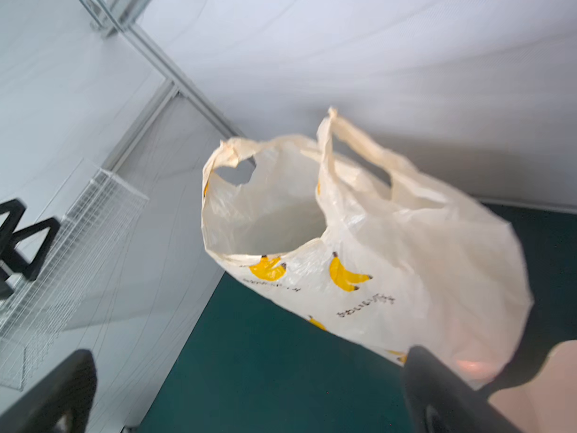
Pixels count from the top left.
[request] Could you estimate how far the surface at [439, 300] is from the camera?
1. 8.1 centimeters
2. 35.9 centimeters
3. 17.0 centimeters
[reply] 2
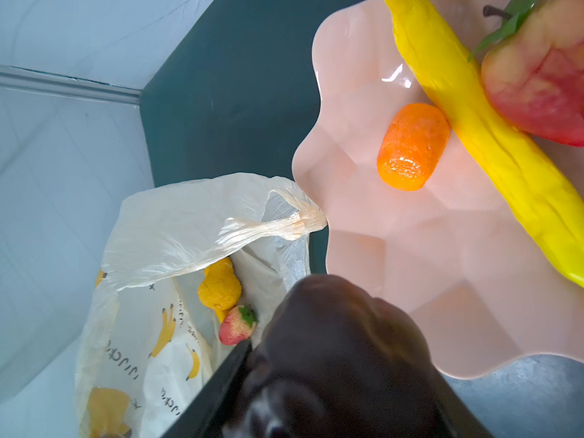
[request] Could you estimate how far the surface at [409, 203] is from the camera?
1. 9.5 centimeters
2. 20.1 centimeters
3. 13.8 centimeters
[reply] 2
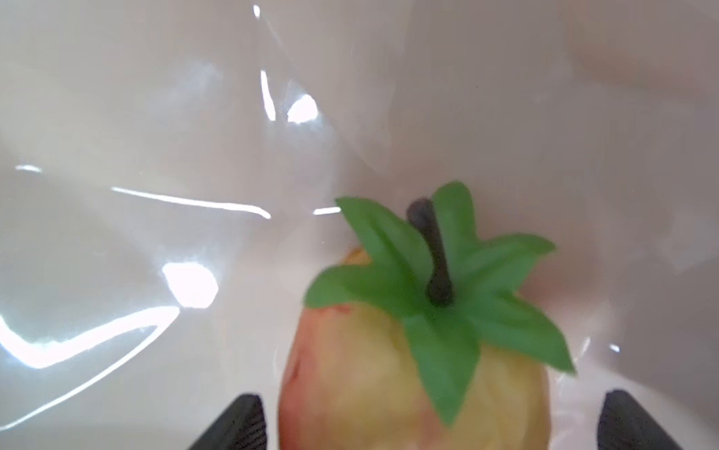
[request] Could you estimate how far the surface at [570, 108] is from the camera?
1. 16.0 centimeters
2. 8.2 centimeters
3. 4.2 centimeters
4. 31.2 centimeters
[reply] 2
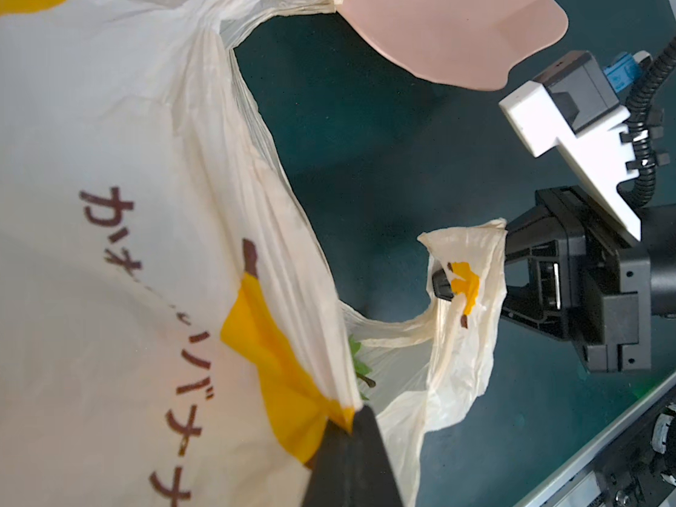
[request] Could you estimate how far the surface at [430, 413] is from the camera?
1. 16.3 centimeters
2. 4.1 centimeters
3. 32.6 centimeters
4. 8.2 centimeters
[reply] 1
